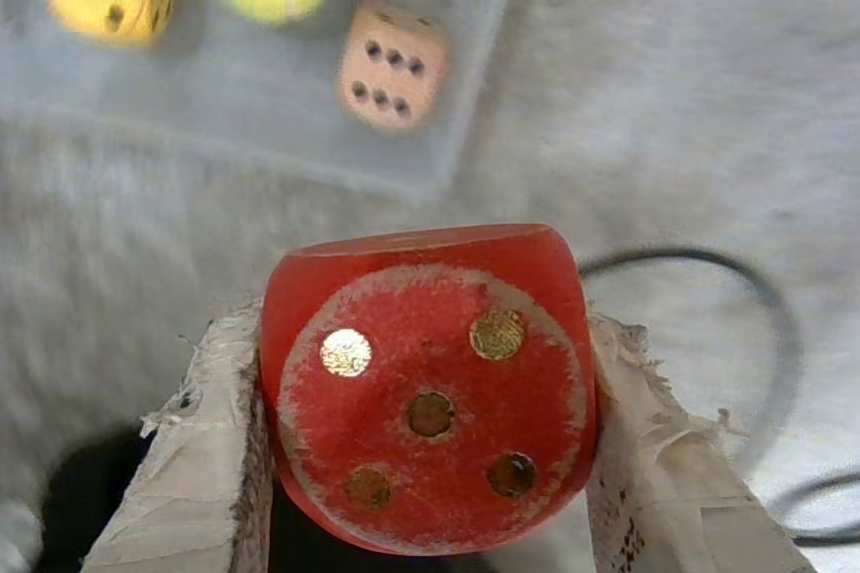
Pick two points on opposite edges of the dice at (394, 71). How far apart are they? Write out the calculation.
Actual size ≈ 5.0 cm
Edge pixels: (343, 54), (440, 86)
Size in pixels = √((440 − 343)² + (86 − 54)²) = 102 px
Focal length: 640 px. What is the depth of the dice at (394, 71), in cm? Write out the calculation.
Depth = focal length × actual size / size in pixels = 640 × 5.0 / 102 = 31.4 cm
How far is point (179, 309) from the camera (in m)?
0.463
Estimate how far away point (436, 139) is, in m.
0.382
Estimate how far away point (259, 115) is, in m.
0.379
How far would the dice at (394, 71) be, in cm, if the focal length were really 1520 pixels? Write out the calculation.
Depth = focal length × actual size / size in pixels = 1520 × 5.0 / 102 = 74.5 cm
